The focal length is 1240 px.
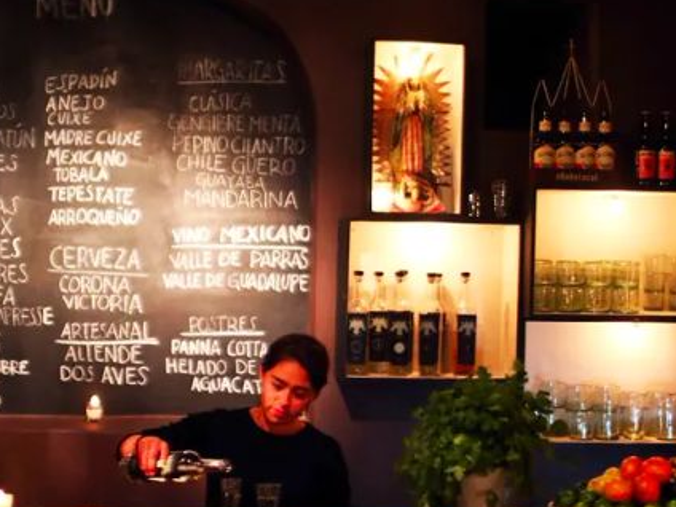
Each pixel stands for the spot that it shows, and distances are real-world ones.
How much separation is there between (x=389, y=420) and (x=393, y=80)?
4.23ft

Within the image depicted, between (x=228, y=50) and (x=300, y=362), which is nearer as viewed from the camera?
(x=300, y=362)

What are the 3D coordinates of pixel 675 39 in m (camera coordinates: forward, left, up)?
(4.92, -1.31, 0.83)

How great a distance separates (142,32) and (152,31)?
38 millimetres

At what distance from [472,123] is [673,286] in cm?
99

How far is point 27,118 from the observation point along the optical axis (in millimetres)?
4837

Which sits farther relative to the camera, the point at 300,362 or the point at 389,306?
the point at 389,306

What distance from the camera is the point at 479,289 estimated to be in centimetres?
481

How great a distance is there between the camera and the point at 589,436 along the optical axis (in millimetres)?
4694

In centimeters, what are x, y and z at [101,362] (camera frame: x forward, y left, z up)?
(481, 93, -43)

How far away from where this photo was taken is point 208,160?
4.87 m

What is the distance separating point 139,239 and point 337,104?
94 centimetres

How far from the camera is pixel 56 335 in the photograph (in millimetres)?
4809

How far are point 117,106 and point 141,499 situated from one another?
5.04 ft

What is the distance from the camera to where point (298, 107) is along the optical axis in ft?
16.1

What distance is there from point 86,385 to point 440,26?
1.95 meters

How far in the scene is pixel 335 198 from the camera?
15.5 feet

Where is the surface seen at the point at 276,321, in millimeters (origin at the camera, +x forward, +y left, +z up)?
(4882, 243, -268)

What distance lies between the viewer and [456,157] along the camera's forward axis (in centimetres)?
475

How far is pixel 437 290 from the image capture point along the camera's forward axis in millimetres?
4768
